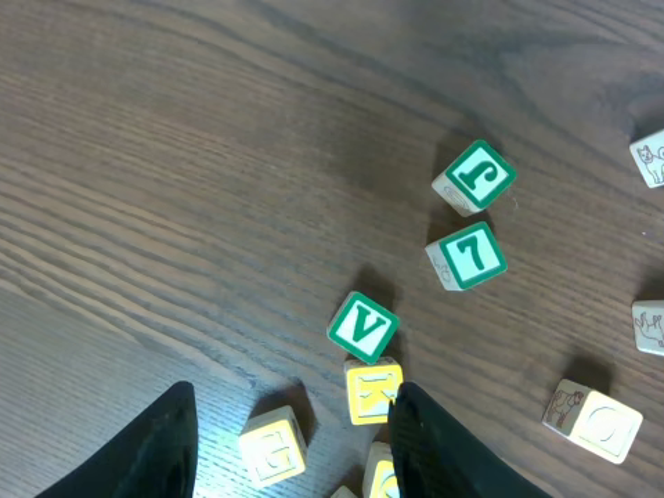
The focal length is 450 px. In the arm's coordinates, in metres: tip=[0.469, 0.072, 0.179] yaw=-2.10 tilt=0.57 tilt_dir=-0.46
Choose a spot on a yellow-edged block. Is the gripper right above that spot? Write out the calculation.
Yellow-edged block: pixel (374, 381)
Going straight down, the gripper lands at: (299, 337)
Error right in the picture: about 0.042 m
Error up in the picture: about -0.021 m
Picture right, in the arm's axes = (cos(yaw), sin(yaw)) = (cos(-2.10), sin(-2.10)) = (-0.505, -0.863)
Picture up, in the arm's axes = (-sin(yaw), cos(yaw)) = (0.863, -0.505)
Move = error right * picture right + error up * picture up = 0.042 * (-0.505, -0.863) + (-0.021) * (0.863, -0.505) = (-0.039, -0.026) m
Goal = tip + move = (0.469, 0.072) + (-0.039, -0.026) = (0.430, 0.046) m
Length of the move = sqrt((-0.039)^2 + (-0.026)^2) = 0.047 m
Lined up (within 0.02 m)? 0.047 >= 0.02, so no
